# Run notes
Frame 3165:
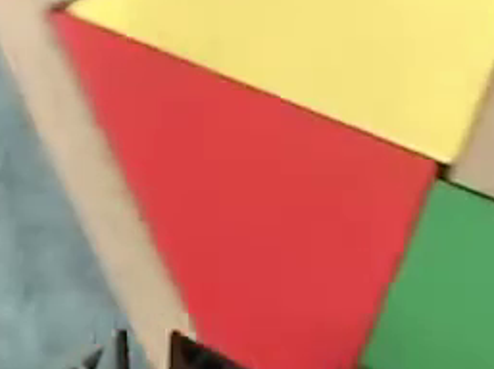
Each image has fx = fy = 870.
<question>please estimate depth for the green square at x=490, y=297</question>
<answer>14.8 cm</answer>
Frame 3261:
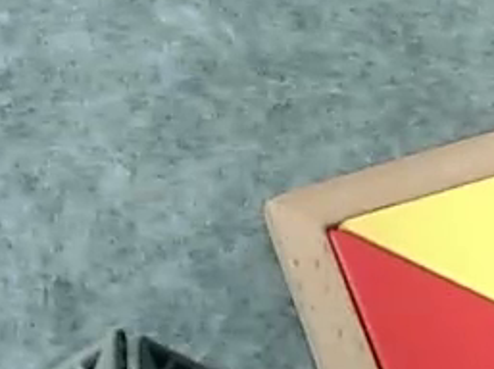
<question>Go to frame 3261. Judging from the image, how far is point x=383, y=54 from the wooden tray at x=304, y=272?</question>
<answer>5.6 cm</answer>
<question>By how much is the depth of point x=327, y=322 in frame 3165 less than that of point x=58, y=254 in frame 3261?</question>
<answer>2.8 cm</answer>
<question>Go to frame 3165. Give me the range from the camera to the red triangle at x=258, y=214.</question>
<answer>14.4 cm</answer>
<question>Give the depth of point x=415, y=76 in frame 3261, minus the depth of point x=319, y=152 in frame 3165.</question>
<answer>5.6 cm</answer>
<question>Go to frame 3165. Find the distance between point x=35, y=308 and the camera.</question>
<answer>14.9 cm</answer>
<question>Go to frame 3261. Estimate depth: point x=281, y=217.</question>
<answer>17.9 cm</answer>
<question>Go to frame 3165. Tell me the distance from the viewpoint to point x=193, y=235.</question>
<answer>14.3 cm</answer>
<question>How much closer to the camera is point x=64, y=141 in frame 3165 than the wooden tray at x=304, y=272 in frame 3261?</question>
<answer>3.5 cm</answer>
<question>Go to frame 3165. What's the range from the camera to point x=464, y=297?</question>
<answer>14.8 cm</answer>
